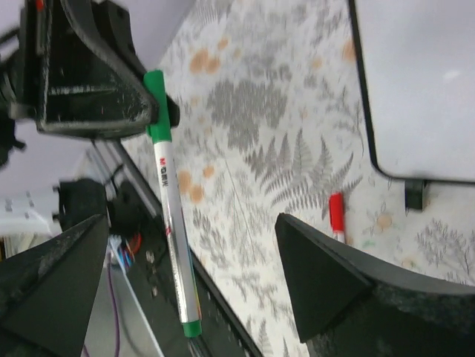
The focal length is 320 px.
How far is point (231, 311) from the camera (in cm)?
40.3
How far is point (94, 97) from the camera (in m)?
0.20
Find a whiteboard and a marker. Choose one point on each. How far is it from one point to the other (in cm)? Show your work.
Whiteboard: at (433, 40), depth: about 21.2 cm
Marker: at (158, 130), depth: about 17.4 cm
Gap in the image plane: about 19.2 cm
Depth gap = 21.2 - 17.4 = 3.8 cm
Straight-line distance = sqrt(gap in the image plane^2 + depth gap^2) = sqrt(19.2^2 + 3.8^2) = 19.6 cm
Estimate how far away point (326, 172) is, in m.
0.36
